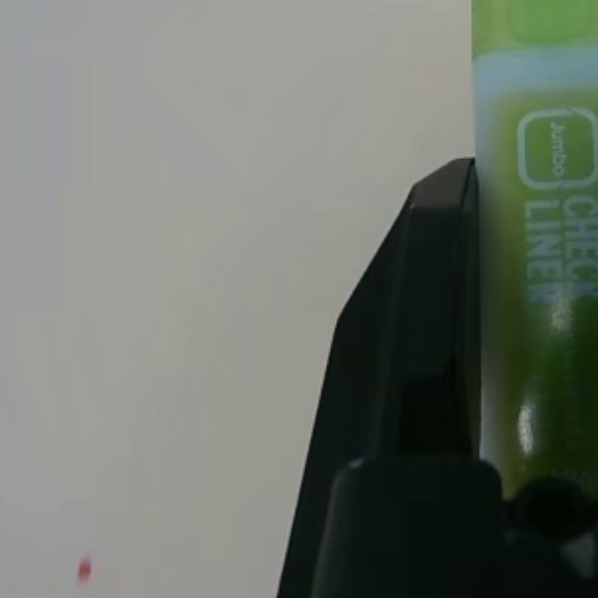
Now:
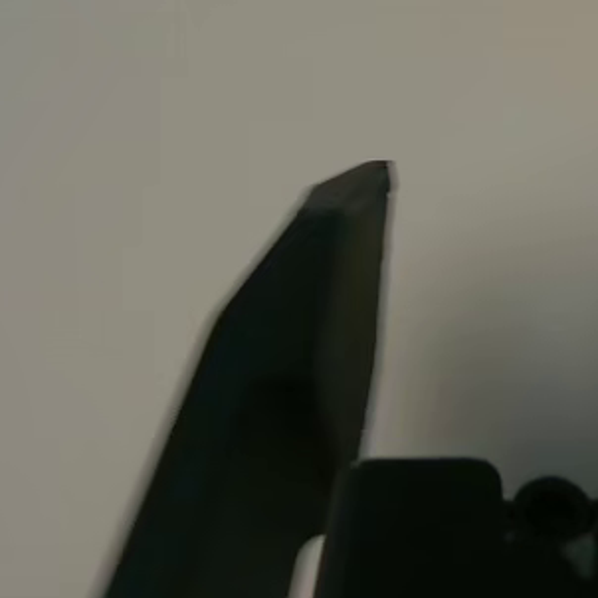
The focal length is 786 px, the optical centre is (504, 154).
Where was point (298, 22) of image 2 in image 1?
out of view
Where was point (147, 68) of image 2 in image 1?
out of view
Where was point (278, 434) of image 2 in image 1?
on the gripper
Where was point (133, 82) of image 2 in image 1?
out of view
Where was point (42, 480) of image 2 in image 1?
out of view
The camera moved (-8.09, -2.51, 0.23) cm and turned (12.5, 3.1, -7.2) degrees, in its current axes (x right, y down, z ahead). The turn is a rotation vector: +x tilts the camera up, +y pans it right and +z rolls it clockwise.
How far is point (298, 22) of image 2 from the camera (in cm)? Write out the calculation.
Same point in image 1: out of view, so can't triangulate
Depth by eye ≈ 29.3 cm
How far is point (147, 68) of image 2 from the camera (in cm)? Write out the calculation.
Same point in image 1: out of view, so can't triangulate
Depth by eye ≈ 30.3 cm
